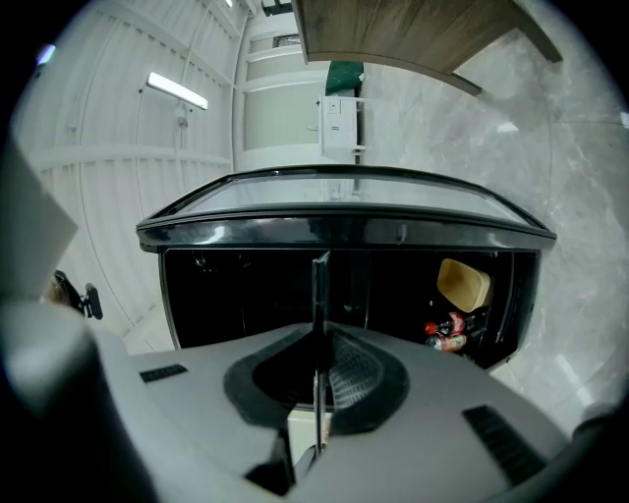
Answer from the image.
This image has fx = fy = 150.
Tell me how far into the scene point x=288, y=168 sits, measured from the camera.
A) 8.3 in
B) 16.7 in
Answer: B) 16.7 in
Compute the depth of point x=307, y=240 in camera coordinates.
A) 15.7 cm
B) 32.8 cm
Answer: A) 15.7 cm
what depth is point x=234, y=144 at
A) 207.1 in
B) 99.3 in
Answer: B) 99.3 in
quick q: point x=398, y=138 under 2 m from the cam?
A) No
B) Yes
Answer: B) Yes
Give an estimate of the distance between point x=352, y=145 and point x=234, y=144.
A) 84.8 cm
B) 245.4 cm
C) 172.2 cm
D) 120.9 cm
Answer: B) 245.4 cm
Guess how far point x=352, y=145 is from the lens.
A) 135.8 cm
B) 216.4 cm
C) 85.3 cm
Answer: B) 216.4 cm
